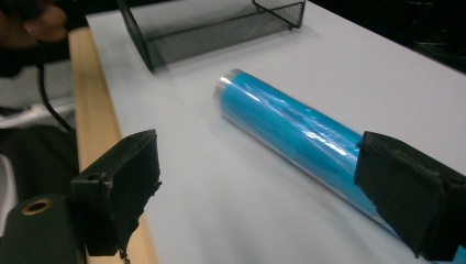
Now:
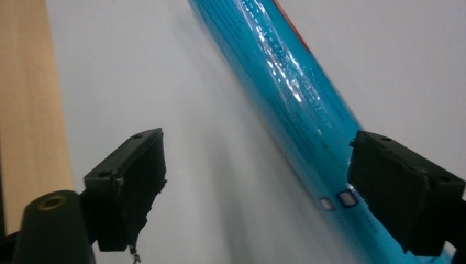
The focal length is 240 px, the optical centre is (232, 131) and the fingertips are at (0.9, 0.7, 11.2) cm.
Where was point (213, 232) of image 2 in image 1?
out of view
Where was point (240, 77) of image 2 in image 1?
[271, 142]
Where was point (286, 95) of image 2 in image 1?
[311, 138]
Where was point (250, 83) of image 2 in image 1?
[280, 142]
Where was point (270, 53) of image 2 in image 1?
[289, 116]
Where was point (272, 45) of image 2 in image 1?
[287, 111]
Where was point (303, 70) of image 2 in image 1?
[316, 120]
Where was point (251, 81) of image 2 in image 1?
[281, 140]
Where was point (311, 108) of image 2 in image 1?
[332, 140]
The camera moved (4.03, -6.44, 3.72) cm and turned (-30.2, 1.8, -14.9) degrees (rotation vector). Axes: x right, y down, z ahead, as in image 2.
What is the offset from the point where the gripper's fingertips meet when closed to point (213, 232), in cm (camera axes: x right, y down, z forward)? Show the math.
In image 1: out of view, so can't triangulate
Depth ≈ 19.1 cm
Right of the camera = (x - centre x) * depth / focal length = (213 - 232) * 19.1 / 240 = -1.5 cm
Down from the camera = (y - centre y) * depth / focal length = (232 - 131) * 19.1 / 240 = 8.0 cm
Offset = (right, down, depth) - fingertips = (-1.5, 8.0, 19.1) - (0.9, 0.7, 11.2) = (-2.4, 7.3, 7.9) cm
Is that point where the fingertips would close? no
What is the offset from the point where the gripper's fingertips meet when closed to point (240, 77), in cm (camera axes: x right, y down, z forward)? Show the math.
In image 1: (271, 142)
Lens distortion: small
Corrected for the turn = (271, 142) rotated by (30.2, -1.8, 14.9) degrees = (280, 18)
Parallax in y = 18 - 77 = -59 px
Pixels from centre = 18 - 131 = -113 px
Depth = (focal length * move down - pixels from centre * move ahead) / parallax = (240 * (-6.44) - (-113) * 3.72) / (-59) = (-1545.6 - (-420.36)) / (-59) = -1125.24 / (-59) = 19.1 cm
Right of the camera = (x - centre x) * depth / focal length = (240 - 232) * 19.1 / 240 = 0.6 cm
Down from the camera = (y - centre y) * depth / focal length = (77 - 131) * 19.1 / 240 = -4.3 cm
Offset = (right, down, depth) - fingertips = (0.6, -4.3, 19.1) - (0.9, 0.7, 11.2) = (-0.3, -5.0, 7.9) cm
Is that point where the fingertips would close? no
